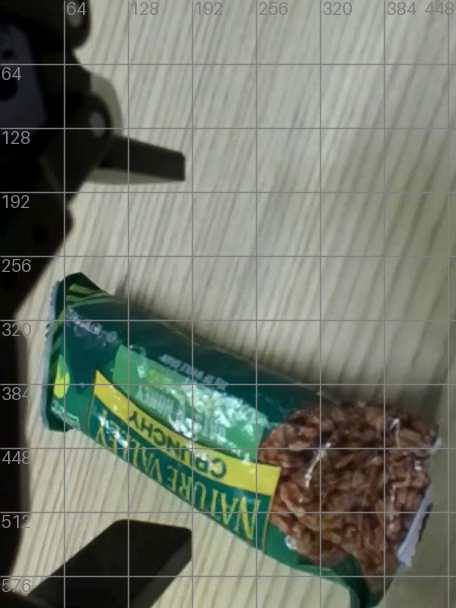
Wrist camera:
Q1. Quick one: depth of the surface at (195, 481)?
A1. Approx. 176 millimeters.

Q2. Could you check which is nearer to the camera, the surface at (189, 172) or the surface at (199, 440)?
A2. The surface at (199, 440).

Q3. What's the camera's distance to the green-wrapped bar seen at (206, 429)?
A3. Approx. 173 millimeters.

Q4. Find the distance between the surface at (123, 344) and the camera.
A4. Approx. 190 millimeters.

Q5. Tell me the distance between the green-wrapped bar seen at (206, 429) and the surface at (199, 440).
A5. Approx. 4 millimeters.

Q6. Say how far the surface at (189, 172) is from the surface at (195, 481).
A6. Approx. 94 millimeters.

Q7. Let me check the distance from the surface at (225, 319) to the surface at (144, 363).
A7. Approx. 29 millimeters.

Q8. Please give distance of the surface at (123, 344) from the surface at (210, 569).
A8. Approx. 76 millimeters.

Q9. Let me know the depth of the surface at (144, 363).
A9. Approx. 186 millimeters.

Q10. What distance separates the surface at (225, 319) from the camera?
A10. Approx. 199 millimeters.

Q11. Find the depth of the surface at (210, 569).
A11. Approx. 207 millimeters.

